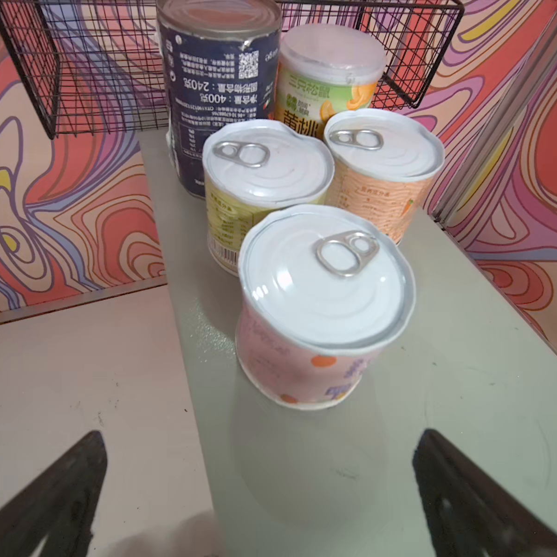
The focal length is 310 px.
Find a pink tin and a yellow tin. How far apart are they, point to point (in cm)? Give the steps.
Pink tin: pixel (321, 309), depth ≈ 12.3 cm
Yellow tin: pixel (263, 178), depth ≈ 17.1 cm
Gap in the image plane ≈ 6.6 cm
Depth gap = 17.1 - 12.3 = 4.8 cm
Distance = √(gap in the image plane² + depth gap²) = √(6.6² + 4.8²) = 8.2 cm
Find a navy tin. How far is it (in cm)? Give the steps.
Location: (220, 87)
Edge pixels: (167, 98), (274, 98)
Apparent size = 274 - 167 = 107 px
True size ≈ 6.8 cm
Distance from the camera = focal length × true size / apparent size = 310 × 6.8 / 107 = 19.7 cm
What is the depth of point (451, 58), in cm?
53.5
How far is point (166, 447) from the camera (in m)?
0.456
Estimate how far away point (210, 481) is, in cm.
13.8
